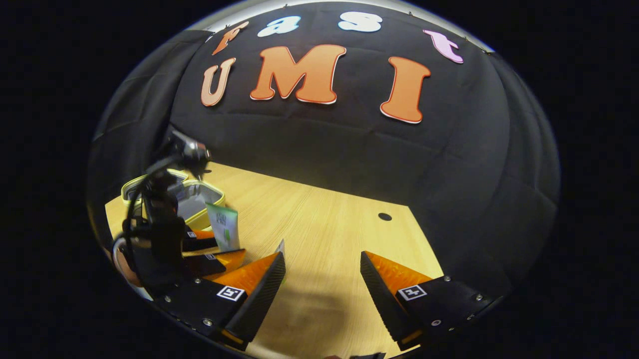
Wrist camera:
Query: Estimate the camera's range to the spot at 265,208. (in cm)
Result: About 47.7 centimetres.
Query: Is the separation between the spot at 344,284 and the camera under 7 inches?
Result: No.
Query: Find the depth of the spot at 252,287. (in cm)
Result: About 7.7 centimetres.
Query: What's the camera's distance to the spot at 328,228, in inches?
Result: About 17.0 inches.
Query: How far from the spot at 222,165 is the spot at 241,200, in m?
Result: About 0.433 metres.
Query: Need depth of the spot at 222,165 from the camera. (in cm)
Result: About 76.4 centimetres.
